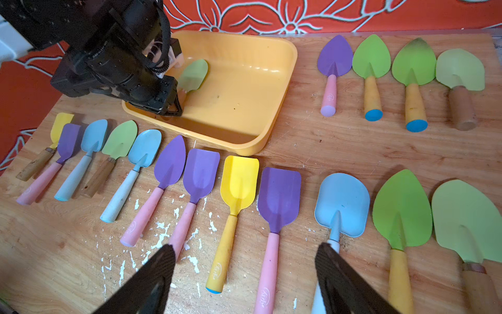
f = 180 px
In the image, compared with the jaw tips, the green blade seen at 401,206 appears higher.
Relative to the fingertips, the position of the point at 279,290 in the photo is lower.
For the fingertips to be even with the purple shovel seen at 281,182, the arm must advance 194 mm.
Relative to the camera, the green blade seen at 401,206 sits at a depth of 263 mm.
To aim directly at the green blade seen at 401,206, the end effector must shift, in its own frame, down.
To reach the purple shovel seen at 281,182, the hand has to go right.
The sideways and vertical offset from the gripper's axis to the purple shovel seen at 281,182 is 61 mm to the right and 94 mm down.
